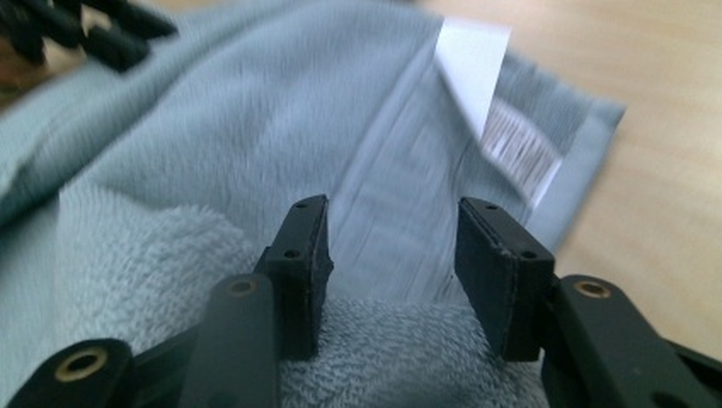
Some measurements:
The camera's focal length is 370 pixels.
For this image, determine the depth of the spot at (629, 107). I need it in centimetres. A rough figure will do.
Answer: 18 cm
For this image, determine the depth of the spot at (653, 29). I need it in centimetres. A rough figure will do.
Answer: 21 cm
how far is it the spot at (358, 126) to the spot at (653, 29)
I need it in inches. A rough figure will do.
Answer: 7 in
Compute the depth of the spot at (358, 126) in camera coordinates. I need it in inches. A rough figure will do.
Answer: 8 in
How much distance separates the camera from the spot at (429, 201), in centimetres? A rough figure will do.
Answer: 17 cm
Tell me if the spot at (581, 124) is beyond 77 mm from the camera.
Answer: yes
